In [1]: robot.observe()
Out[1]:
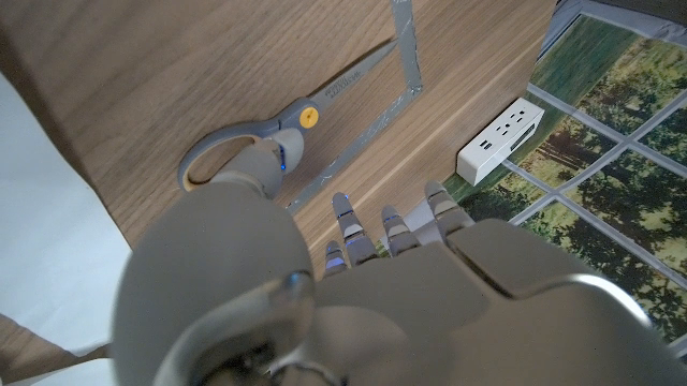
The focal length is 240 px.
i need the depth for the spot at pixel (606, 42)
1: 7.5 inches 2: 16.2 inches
2
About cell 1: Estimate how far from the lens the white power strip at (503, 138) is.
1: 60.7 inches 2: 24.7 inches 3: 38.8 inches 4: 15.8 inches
4
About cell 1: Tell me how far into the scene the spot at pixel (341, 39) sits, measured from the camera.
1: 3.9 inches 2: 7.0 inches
2
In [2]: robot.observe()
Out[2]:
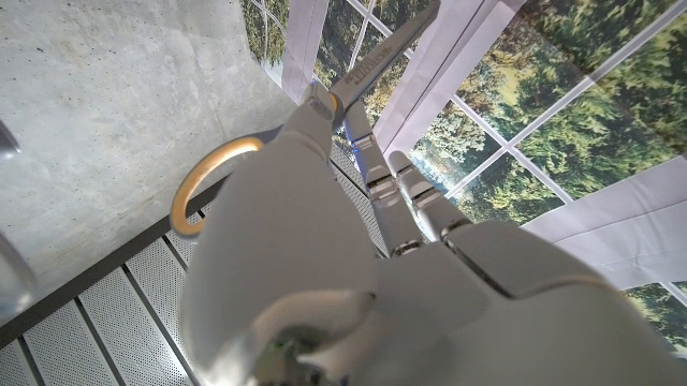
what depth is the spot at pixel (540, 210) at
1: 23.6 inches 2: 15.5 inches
2
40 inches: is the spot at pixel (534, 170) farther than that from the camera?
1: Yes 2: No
2
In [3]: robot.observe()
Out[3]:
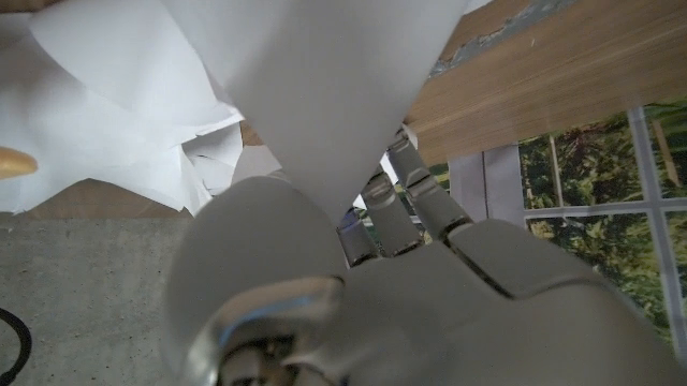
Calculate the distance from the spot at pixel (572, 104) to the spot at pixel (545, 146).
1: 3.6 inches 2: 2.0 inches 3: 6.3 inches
1
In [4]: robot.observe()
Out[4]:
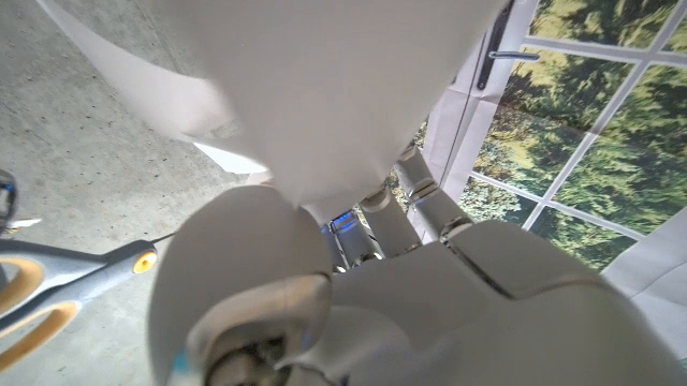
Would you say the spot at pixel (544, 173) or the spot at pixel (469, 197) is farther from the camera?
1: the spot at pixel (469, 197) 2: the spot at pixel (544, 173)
1
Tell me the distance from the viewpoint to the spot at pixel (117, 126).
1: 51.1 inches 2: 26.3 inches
2
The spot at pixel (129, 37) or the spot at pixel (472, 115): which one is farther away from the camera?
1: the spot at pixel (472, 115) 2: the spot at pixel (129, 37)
2
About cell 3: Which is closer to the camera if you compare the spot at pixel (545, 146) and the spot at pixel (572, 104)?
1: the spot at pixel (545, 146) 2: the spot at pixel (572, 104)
2
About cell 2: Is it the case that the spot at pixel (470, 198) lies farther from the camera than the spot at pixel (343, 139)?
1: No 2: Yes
1
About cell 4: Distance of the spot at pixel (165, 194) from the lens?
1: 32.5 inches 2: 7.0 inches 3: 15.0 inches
1
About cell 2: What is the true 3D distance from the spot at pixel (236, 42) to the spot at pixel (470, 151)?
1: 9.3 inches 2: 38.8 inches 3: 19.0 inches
2
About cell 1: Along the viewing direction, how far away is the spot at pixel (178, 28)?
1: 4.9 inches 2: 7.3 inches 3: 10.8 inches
1
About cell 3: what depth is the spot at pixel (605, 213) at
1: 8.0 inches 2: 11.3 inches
2
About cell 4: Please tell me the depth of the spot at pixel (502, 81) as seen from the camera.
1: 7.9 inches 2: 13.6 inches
2
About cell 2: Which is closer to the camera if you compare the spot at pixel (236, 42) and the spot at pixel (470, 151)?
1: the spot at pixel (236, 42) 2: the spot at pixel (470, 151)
2
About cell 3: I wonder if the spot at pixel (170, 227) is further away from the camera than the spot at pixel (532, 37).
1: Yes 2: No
1
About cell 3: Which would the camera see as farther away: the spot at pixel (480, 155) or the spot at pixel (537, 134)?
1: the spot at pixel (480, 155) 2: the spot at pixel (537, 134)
1
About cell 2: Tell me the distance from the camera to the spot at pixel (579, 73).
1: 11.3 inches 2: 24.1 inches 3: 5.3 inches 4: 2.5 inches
1
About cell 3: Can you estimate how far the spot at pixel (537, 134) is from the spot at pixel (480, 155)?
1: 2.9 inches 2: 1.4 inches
1
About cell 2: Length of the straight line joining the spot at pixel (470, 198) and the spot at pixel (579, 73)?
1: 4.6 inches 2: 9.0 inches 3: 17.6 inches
2
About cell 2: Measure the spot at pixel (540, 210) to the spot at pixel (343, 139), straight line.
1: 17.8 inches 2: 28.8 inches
1
